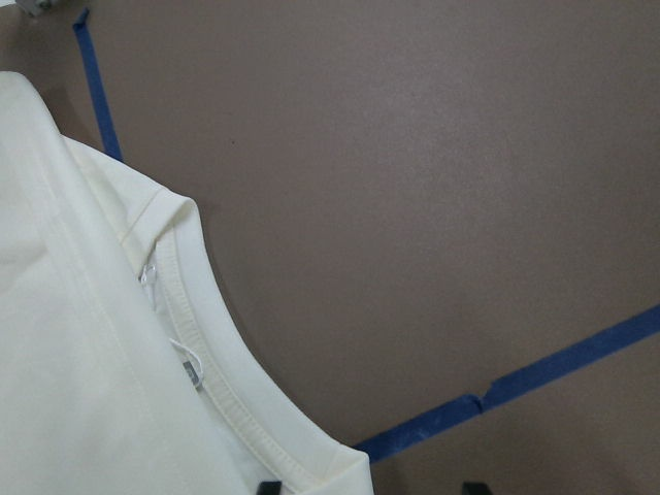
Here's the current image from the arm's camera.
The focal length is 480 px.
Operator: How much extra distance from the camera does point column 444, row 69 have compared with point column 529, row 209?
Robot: approx. 0.038 m
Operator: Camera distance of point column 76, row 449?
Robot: approx. 0.235 m
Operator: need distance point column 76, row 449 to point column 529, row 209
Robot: approx. 0.251 m
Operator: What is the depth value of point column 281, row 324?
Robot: approx. 0.240 m
